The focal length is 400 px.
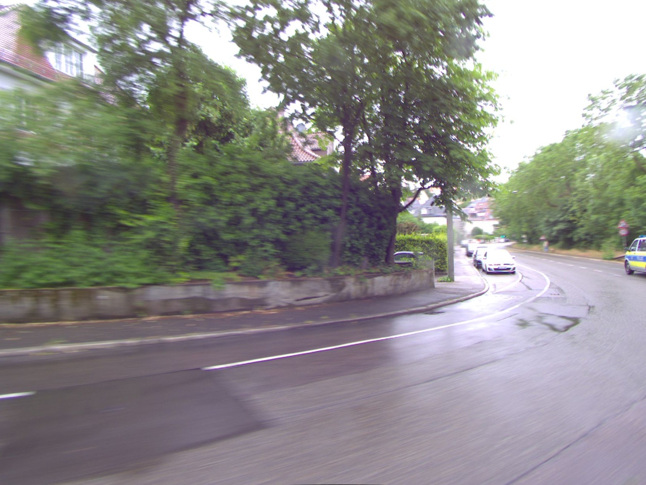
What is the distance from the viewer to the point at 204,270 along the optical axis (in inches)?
377

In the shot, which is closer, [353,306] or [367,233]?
[353,306]

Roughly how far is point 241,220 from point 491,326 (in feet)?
20.1

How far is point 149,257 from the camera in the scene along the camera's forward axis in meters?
8.64

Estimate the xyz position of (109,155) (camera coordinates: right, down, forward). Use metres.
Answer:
(-4.65, -1.82, 8.92)

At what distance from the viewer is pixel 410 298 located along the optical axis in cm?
1218

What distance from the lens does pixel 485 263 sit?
25.0 m

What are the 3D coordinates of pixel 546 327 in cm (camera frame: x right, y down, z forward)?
(463, 170, 800)

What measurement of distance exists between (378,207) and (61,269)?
8419mm

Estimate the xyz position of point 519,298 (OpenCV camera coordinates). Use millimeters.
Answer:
(6497, 1777, 12830)

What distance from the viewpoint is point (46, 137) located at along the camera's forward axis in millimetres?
8041

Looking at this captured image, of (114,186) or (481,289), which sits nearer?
(114,186)

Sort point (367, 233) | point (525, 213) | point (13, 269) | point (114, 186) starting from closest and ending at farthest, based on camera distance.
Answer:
point (13, 269) < point (114, 186) < point (367, 233) < point (525, 213)

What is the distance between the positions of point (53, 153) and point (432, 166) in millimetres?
9017

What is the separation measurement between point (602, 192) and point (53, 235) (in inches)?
1769

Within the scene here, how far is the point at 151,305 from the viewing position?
327 inches

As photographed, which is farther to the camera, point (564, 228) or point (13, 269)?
point (564, 228)

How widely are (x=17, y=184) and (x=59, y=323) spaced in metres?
2.80

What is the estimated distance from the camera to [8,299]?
7.24 metres

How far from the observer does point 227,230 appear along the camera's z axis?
9.91 m

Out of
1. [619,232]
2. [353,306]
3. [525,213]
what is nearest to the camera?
[353,306]

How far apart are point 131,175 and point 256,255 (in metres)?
3.38

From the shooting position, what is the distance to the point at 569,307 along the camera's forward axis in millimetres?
10373
